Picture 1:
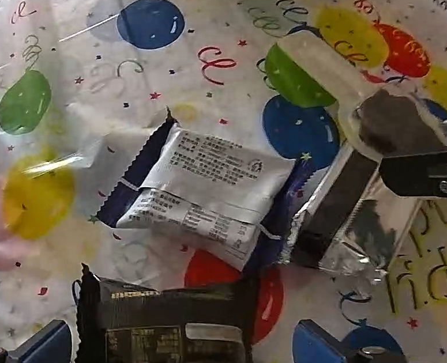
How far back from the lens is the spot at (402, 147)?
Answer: I'd estimate 19.1 centimeters.
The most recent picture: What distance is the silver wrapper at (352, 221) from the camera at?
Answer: That's 18.3 centimeters.
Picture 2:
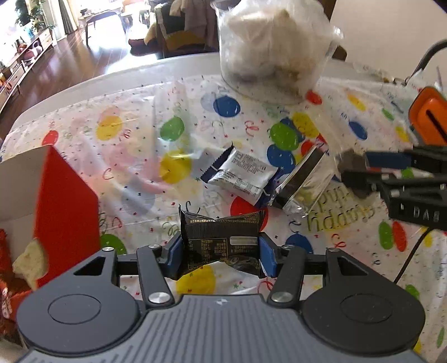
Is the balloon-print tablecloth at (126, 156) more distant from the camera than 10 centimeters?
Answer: yes
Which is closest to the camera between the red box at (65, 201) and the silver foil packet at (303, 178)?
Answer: It's the red box.
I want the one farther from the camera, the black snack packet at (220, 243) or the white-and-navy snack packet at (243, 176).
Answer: The white-and-navy snack packet.
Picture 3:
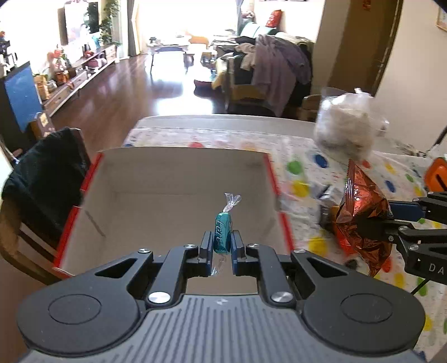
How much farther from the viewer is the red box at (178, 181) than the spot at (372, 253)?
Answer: My estimate is 21.4 centimeters.
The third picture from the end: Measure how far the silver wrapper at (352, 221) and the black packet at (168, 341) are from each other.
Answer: Best guess: 9.5 centimeters.
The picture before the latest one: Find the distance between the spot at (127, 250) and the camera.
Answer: Approximately 20.4 centimeters.
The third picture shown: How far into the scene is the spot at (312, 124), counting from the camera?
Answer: Maybe 63.0 centimeters.
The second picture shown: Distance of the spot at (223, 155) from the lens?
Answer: Maybe 25.4 centimeters.
